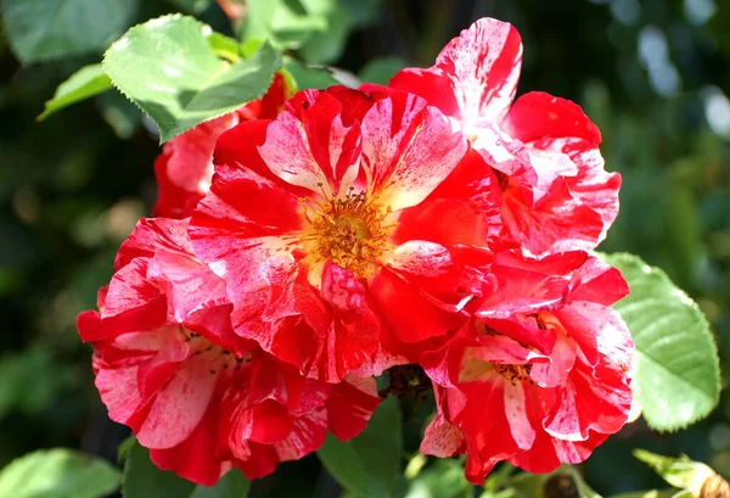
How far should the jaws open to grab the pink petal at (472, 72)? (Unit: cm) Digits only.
3.0
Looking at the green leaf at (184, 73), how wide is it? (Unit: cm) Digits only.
3.4
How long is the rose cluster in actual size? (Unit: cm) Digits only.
14.4
